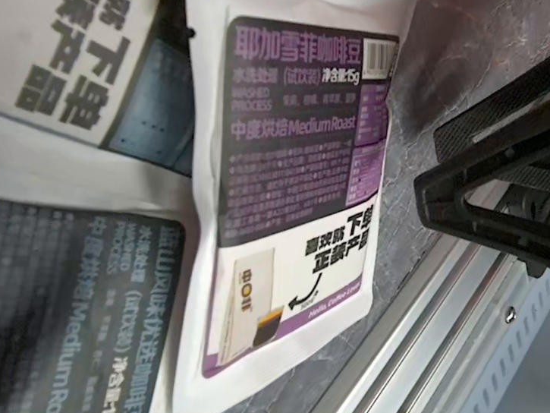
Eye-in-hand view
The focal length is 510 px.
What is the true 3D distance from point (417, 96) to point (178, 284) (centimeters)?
12.4
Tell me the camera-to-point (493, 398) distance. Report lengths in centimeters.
30.9
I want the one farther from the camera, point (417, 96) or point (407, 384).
point (407, 384)
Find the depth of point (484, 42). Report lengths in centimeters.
23.4
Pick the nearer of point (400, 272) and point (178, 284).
point (178, 284)
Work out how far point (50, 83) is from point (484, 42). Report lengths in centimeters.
19.8
